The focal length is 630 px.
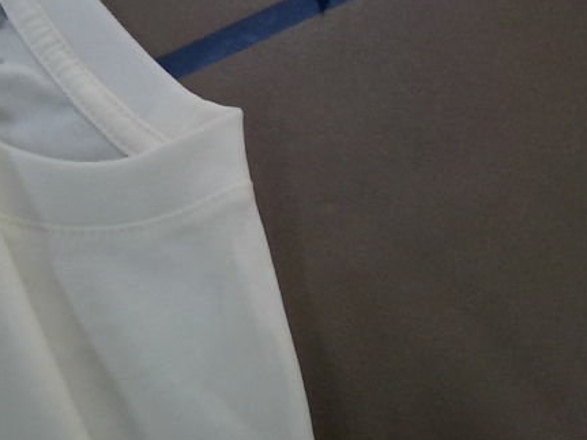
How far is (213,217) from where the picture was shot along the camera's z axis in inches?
7.16

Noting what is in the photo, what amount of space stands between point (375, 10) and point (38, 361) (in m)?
0.146

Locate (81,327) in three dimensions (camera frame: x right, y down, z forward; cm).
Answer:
(-6.0, 3.0, 17.5)

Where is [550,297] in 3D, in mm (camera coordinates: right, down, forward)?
(68, 20, 176)

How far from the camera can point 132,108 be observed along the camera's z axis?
19.1 cm

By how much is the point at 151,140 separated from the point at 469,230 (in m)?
0.096

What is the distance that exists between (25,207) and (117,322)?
46 millimetres

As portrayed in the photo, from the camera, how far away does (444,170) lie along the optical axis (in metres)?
0.185

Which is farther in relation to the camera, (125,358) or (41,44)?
(41,44)

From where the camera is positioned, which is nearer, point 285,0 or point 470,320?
point 470,320

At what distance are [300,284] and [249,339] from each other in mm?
21

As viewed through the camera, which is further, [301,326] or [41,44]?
[41,44]

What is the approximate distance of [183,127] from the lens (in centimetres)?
18.9

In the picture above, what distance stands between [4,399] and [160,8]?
12.8cm

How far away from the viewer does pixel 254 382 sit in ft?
0.561

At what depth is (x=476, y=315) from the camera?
17.5 centimetres

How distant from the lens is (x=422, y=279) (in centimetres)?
17.8

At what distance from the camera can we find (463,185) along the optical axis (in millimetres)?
184

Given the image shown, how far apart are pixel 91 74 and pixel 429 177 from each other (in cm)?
10.9

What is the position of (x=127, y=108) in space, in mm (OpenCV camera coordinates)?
(-52, -35, 192)

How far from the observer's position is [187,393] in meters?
0.170
